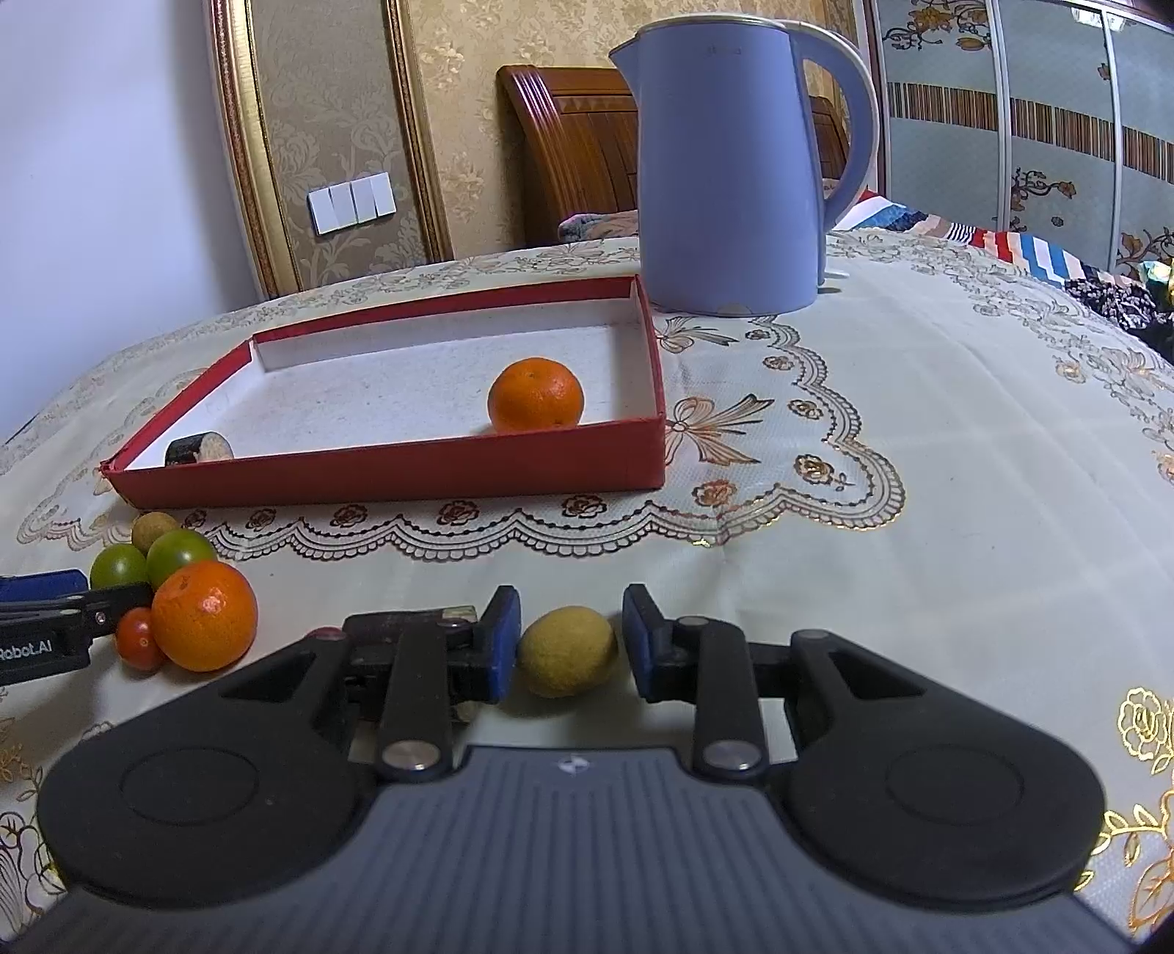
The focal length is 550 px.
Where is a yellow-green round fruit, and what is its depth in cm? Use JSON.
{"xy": [569, 647], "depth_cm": 12.7}
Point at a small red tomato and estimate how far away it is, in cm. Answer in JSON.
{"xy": [132, 637], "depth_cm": 15.4}
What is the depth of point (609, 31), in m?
1.186
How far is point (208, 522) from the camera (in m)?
0.243
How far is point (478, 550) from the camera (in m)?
0.206
